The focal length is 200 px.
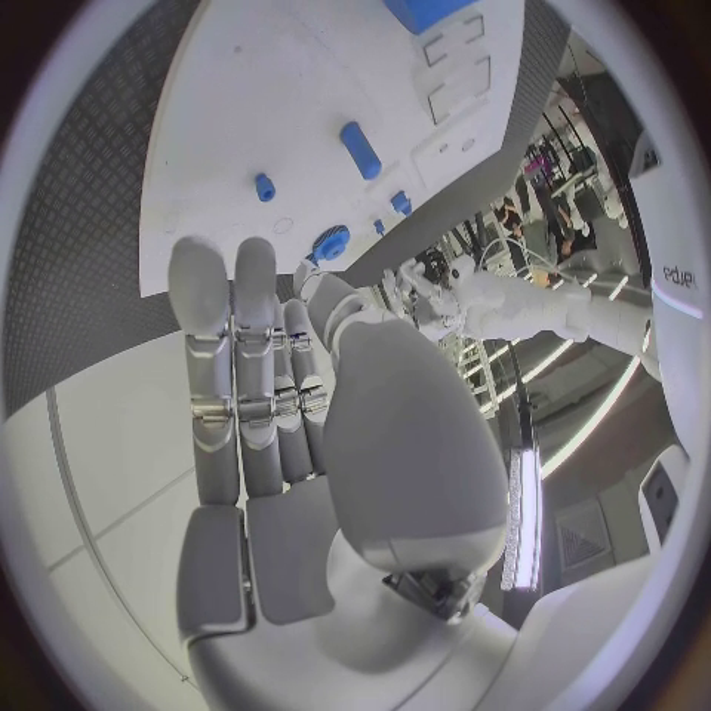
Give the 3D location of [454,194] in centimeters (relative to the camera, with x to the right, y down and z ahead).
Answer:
(22.6, -27.5, 34.0)

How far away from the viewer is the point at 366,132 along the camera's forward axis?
13.4 cm

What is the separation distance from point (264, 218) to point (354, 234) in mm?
178

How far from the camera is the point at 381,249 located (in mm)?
467

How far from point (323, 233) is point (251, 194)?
0.444 ft

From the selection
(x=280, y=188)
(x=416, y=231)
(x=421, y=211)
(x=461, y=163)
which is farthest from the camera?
(x=416, y=231)

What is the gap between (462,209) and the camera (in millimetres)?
456

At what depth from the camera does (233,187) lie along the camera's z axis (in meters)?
0.12

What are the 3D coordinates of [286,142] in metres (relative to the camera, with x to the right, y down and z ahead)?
(-0.045, -0.124, 0.110)

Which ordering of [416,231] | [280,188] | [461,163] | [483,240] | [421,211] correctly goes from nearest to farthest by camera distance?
1. [280,188]
2. [461,163]
3. [421,211]
4. [416,231]
5. [483,240]

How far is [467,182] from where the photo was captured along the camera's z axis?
1.017 ft

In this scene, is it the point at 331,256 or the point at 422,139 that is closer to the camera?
the point at 422,139

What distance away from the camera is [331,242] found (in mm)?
270

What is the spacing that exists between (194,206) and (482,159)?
41.4cm

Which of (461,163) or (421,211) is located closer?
(461,163)

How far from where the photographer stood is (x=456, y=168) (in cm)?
23.7

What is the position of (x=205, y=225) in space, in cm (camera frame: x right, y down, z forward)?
(-12.2, -8.8, 13.1)

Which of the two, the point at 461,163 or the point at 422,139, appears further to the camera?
the point at 461,163

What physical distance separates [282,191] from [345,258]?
250 millimetres

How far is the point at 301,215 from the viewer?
0.20 metres

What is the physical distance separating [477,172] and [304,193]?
13.93 inches

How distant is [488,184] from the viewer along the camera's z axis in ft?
1.14

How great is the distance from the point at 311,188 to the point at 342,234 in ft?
0.34
